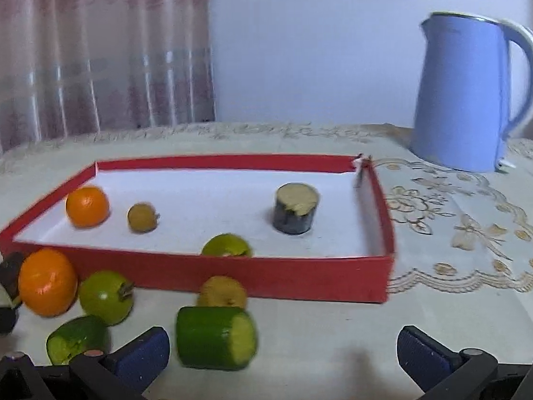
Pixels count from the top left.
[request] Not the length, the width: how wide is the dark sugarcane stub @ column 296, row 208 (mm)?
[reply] 32 mm.
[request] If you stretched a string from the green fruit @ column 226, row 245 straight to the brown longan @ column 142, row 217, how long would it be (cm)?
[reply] 10 cm.
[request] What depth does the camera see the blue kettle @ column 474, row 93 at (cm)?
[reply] 41 cm.
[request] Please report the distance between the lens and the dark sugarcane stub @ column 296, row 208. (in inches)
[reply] 11 in.
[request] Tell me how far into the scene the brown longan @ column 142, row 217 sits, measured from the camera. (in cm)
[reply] 28 cm.
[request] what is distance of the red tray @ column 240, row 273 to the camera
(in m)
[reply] 0.21 m.
